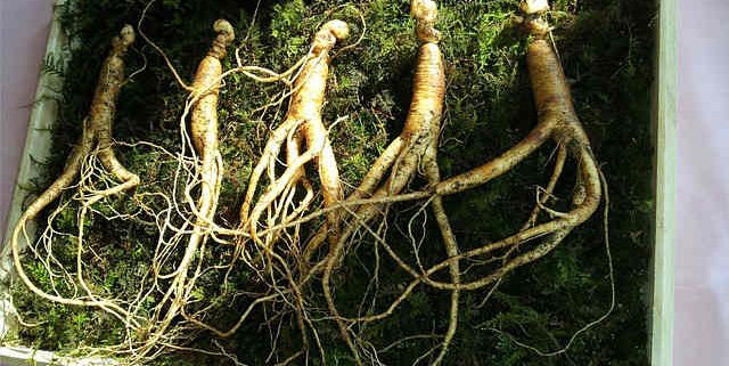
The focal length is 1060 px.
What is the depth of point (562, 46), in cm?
79.6
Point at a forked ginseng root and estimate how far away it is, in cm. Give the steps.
Pixel: (75, 167)
Endpoints: (57, 301), (125, 25)
Apparent span = √((125 - 57)² + (301 - 25)²) = 284 px
True span ≈ 23.0 cm
Depth = focal length · true span / apparent span = 1060 · 23.0 / 284 = 85.8 cm
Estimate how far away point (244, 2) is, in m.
0.878
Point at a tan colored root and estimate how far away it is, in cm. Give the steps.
Pixel: (205, 175)
Endpoints: (148, 352), (223, 19)
Apparent span = √((223 - 148)² + (352 - 19)²) = 341 px
True span ≈ 27.0 cm
Depth = focal length · true span / apparent span = 1060 · 27.0 / 341 = 83.9 cm
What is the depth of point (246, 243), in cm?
82.1
